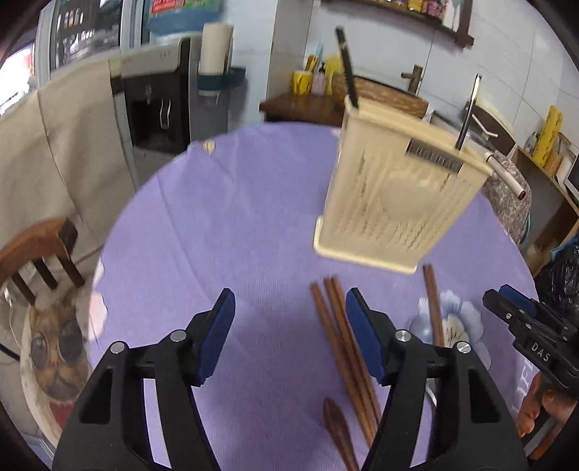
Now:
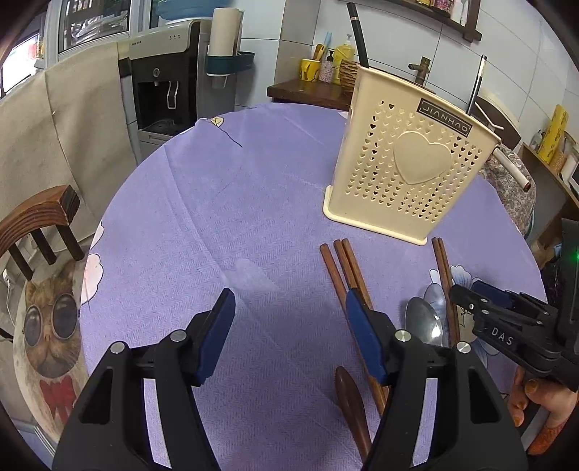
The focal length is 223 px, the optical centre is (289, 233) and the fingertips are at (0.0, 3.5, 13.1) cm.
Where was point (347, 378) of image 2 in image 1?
[333, 406]
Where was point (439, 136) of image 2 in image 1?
[429, 173]
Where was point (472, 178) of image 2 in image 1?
[463, 209]
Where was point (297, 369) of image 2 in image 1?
[287, 398]
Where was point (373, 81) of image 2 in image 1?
[361, 127]
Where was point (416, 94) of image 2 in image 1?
[405, 136]
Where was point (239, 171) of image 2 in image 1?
[231, 206]
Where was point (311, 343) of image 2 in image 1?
[301, 376]
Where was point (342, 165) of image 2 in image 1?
[331, 206]
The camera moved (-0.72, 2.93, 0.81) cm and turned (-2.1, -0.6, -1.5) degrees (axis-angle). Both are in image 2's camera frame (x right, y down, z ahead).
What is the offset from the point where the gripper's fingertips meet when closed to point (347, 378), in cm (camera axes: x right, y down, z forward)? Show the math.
Match in image 1: (333, 406)
Lens distortion: too large to triangulate
Depth by eye ≈ 12.4 cm
Right of the camera ≈ 3.9 cm
Down from the camera ≈ 9.7 cm
From the fingertips = (right, down, depth) - fingertips = (3.9, 9.7, 12.4) - (0.0, 3.5, 13.1) = (3.9, 6.2, -0.7) cm
Between the fingers? no
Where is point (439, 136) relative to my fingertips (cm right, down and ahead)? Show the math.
Match in image 1: (429, 173)
Lens distortion: too large to triangulate
Depth by eye ≈ 13.9 cm
Right of the camera ≈ 12.3 cm
Down from the camera ≈ -8.0 cm
From the fingertips = (right, down, depth) - fingertips = (12.3, -8.0, 13.9) - (0.0, 3.5, 13.1) = (12.3, -11.5, 0.8) cm
Between the fingers? no
